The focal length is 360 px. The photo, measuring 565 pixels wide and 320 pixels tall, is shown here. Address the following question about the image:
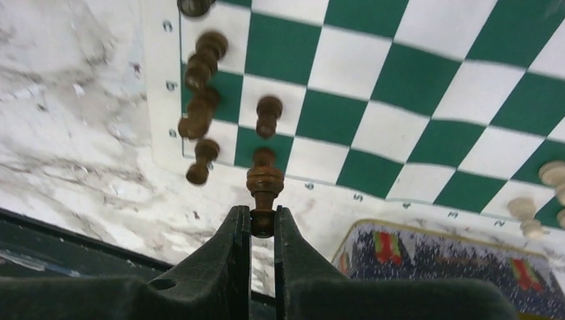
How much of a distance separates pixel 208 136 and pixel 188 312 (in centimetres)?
20.3

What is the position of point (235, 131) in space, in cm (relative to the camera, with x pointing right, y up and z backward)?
(-3.1, 1.8, -23.7)

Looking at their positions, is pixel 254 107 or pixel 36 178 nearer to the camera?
pixel 254 107

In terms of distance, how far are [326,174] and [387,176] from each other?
0.042 m

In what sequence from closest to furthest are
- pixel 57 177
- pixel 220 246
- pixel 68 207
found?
pixel 220 246 < pixel 57 177 < pixel 68 207

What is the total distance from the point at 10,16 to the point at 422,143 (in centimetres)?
25.2

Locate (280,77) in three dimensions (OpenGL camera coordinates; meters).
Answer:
(-0.001, 0.047, -0.206)

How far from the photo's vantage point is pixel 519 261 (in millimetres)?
284

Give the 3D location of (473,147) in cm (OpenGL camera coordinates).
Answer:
(12.0, 0.8, -22.6)

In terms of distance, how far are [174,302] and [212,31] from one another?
0.568ft

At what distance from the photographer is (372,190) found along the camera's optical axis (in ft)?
0.853

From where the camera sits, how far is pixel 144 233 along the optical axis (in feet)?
1.086

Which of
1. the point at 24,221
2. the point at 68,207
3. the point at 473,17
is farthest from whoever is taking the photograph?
the point at 24,221

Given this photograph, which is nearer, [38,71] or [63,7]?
[63,7]

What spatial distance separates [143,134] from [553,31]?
0.243 meters

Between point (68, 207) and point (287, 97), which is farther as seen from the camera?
point (68, 207)

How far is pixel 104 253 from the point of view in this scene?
0.368m

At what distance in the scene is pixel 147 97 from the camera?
0.736 ft

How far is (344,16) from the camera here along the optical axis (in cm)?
18.0

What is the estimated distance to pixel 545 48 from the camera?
0.181 m

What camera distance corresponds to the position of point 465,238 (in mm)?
290

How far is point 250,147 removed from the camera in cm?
24.4

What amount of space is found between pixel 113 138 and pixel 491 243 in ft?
0.997
